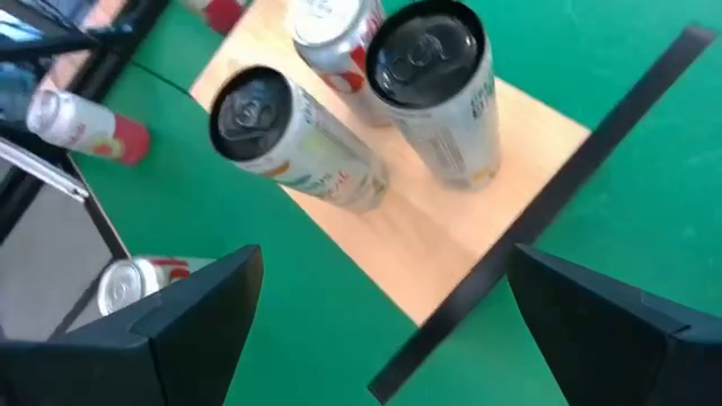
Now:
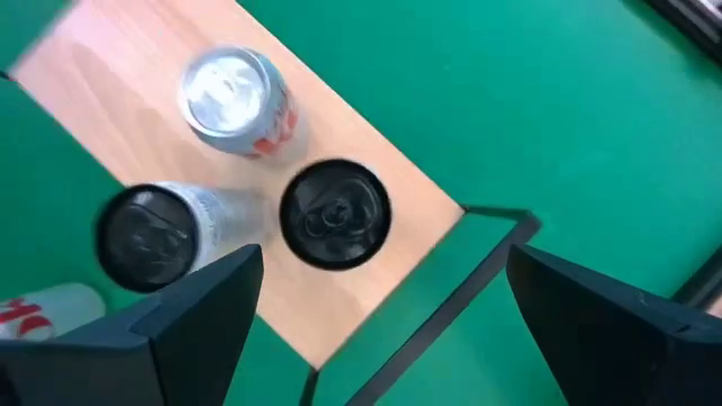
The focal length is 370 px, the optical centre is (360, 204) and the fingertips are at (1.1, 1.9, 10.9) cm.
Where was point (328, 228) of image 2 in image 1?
[416, 68]
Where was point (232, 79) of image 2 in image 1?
out of view
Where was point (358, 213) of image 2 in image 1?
[448, 49]
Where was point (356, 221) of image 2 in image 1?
[447, 56]
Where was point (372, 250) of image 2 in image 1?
[466, 82]
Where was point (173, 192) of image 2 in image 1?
[280, 75]
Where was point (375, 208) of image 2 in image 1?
[467, 40]
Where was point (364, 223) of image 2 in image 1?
[456, 57]
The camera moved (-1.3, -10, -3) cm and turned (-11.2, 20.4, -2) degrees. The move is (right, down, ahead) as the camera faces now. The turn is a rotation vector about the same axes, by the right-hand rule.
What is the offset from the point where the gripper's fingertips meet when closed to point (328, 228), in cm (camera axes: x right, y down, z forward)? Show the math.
Match in image 1: (416, 68)
Lens distortion: small
Without the rotation = (416, 68) rotated by (11.2, -20.4, 2) degrees = (288, -24)
Disparity in y = -24 − 228 = -252 px
Pixels from centre = -24 − 204 = -228 px
Depth = (focal length × move down − pixels from centre × move ahead) ÷ disparity = (370 × (-10) − (-228) × (-3)) ÷ (-252) = (-3700 − 684) ÷ (-252) = -4384 ÷ (-252) = 17.4 cm
Right of the camera = (x − centre x) × depth ÷ focal length = (328 − 360) × 17.4 ÷ 370 = -1.5 cm
Down from the camera = (y − centre y) × depth ÷ focal length = (228 − 204) × 17.4 ÷ 370 = 1.1 cm
From the fingertips = (right, down, depth) − fingertips = (-1.5, 1.1, 17.4) − (1.1, 1.9, 10.9) = (-2.6, -0.8, 6.5) cm
Would the fingertips close on that exact spot? no
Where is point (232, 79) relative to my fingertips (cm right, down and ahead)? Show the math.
Match in image 1: out of view, so can't triangulate
Depth ≈ 21.0 cm
Right of the camera = (x − centre x) × depth ÷ focal length = (232 − 360) × 21.0 ÷ 370 = -7.3 cm
Down from the camera = (y − centre y) × depth ÷ focal length = (79 − 204) × 21.0 ÷ 370 = -7.1 cm
From the fingertips = (right, down, depth) − fingertips = (-7.3, -7.1, 21.0) − (1.1, 1.9, 10.9) = (-8.4, -9.0, 10.1) cm
Would the fingertips close on that exact spot? no
